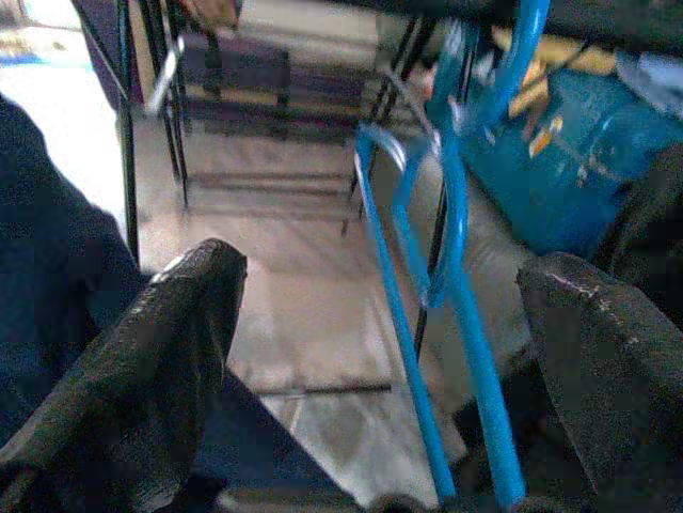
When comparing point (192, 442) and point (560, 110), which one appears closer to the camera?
point (192, 442)

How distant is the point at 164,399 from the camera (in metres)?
0.06

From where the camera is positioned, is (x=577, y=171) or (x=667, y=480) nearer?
(x=667, y=480)

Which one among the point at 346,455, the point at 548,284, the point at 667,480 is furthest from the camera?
the point at 346,455

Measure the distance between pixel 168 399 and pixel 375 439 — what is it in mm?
845

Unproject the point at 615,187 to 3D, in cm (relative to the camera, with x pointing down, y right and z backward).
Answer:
(-8.9, 37.5, -58.8)

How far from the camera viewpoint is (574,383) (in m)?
0.08

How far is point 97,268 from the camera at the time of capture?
209 mm

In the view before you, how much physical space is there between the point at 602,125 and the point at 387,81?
51.2cm

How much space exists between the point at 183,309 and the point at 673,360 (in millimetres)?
73

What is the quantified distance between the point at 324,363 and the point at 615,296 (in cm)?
89.8

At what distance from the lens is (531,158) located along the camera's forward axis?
2.235 feet

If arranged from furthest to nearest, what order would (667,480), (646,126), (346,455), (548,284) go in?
(346,455) > (646,126) > (548,284) > (667,480)

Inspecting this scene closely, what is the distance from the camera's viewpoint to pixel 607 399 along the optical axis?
0.233 ft

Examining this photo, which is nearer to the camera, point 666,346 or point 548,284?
point 666,346

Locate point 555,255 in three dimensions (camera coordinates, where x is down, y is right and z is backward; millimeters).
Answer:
(1, 49, -98)

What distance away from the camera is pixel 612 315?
0.234 feet

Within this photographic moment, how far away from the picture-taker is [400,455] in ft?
2.69

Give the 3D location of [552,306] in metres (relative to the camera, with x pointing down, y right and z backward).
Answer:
(0.011, 0.043, -0.088)

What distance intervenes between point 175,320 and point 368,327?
982mm

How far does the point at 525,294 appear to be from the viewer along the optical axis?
10.2 cm

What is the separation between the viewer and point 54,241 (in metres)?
0.19
